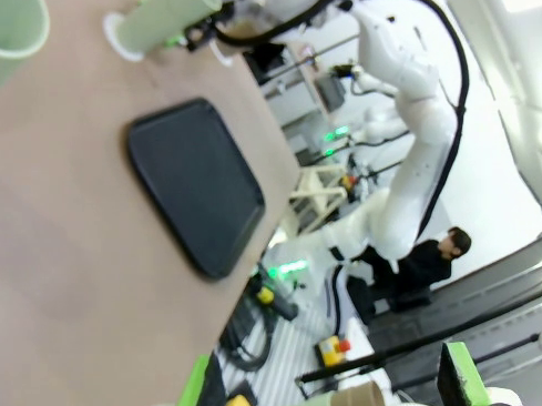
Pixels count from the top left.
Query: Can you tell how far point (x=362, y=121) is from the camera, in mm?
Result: 2362
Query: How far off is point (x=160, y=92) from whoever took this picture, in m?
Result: 0.648
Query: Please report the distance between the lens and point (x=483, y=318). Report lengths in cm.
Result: 71.6
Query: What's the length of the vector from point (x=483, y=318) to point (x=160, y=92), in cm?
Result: 75.2
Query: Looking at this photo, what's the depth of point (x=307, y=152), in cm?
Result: 244.0
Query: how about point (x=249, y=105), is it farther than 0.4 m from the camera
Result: yes
